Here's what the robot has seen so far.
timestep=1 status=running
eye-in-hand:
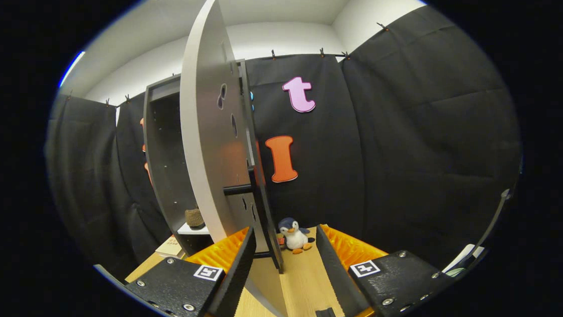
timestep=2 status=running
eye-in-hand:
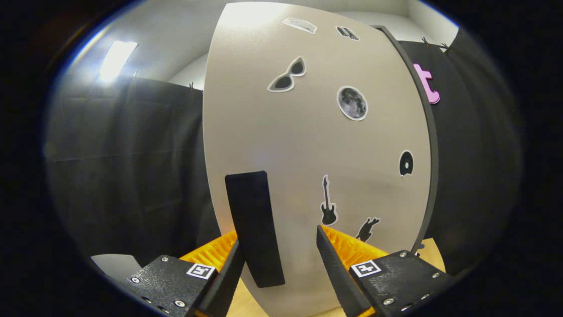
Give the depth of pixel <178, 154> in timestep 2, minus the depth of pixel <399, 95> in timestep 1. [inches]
15.5 inches
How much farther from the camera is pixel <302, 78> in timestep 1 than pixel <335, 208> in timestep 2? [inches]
33.2 inches
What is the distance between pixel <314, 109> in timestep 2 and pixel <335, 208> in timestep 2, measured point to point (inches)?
4.4 inches
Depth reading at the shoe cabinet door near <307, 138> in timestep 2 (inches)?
5.8 inches
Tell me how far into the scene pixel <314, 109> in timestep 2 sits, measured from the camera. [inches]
5.8 inches
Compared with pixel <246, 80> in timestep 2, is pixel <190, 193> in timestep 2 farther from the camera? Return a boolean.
true
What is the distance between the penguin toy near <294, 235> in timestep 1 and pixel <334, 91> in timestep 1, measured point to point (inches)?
40.2 inches
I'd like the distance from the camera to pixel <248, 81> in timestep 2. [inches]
5.5 inches
